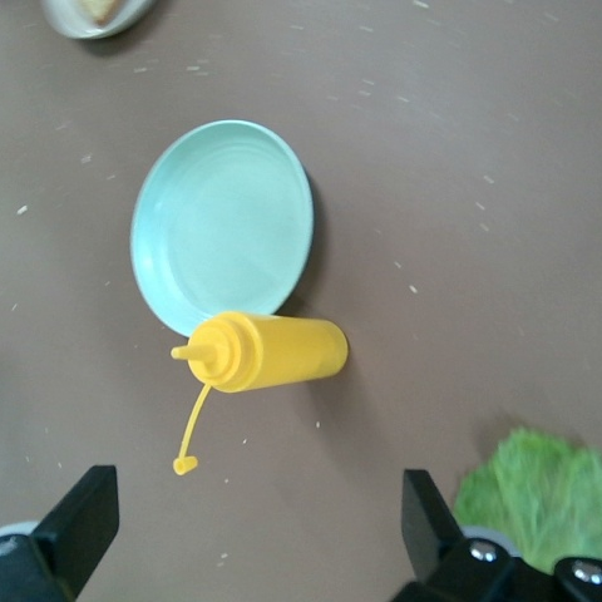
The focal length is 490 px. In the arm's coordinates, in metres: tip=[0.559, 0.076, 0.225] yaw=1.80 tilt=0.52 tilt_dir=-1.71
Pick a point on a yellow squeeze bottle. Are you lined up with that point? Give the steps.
Yellow squeeze bottle: at (238, 351)
Spot straight below the gripper: (421, 397)
Offset right in the picture ~ -0.064 m
Offset up in the picture ~ 0.040 m
Picture right, in the arm's axes = (cos(yaw), sin(yaw)) = (cos(1.80), sin(1.80)) = (-0.227, 0.974)
Picture up, in the arm's axes = (-sin(yaw), cos(yaw)) = (-0.974, -0.227)
Move = offset right * picture right + offset up * picture up = -0.064 * (-0.227, 0.974) + 0.040 * (-0.974, -0.227) = (-0.024, -0.071) m
Goal = tip + move = (0.559, 0.076) + (-0.024, -0.071) = (0.535, 0.005) m
Distance to move = sqrt((-0.024)**2 + (-0.071)**2) = 0.075 m
Lined up (within 0.02 m)? 0.075 >= 0.02, so no
